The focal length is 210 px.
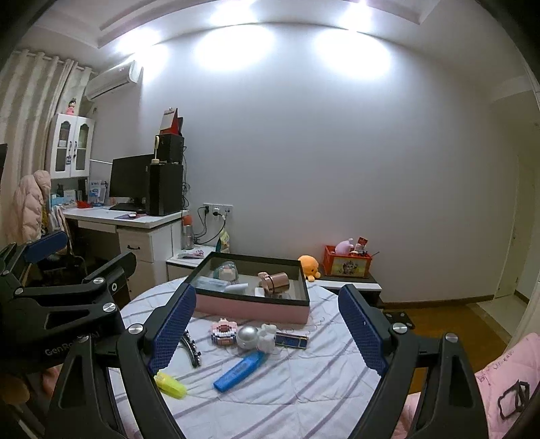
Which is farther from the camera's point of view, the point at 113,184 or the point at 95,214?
the point at 113,184

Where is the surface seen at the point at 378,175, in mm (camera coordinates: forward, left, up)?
(1395, -870, 431)

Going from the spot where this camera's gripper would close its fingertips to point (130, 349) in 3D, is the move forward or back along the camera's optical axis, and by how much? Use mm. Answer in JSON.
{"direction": "back", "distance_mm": 72}

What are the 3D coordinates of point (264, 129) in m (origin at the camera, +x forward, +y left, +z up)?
(1.420, 0.005, 0.762)

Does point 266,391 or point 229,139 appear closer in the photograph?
point 266,391

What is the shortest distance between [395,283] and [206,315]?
174.2cm

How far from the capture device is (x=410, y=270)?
151.2cm

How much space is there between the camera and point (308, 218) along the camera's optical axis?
1.529 meters

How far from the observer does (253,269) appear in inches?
24.63

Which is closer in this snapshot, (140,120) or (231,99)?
(231,99)

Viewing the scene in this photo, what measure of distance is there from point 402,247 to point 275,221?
110.5cm

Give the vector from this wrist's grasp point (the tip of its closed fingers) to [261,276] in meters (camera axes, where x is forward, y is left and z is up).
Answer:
(0.404, 0.012, -0.079)

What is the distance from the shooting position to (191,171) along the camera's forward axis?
155.3cm

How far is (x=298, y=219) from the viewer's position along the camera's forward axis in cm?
153.7

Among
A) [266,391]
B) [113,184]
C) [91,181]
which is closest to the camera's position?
[266,391]

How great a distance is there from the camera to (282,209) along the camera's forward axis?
153.5 cm

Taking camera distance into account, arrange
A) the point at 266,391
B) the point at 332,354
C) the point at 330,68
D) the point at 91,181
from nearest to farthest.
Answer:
1. the point at 266,391
2. the point at 332,354
3. the point at 330,68
4. the point at 91,181

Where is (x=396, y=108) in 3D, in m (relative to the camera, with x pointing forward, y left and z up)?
(1.239, -1.085, 1.020)

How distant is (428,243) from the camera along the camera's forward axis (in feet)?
4.743

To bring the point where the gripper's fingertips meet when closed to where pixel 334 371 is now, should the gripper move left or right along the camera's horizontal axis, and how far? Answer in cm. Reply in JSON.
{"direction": "right", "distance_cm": 11.2}

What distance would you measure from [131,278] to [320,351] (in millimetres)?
1370

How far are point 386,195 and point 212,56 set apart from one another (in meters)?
1.902

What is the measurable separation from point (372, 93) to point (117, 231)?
216.9 cm

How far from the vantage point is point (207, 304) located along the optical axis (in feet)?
1.352

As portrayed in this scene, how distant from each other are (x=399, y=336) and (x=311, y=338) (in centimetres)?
33.7

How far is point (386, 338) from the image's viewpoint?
65mm

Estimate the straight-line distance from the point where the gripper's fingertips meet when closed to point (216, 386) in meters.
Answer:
0.217
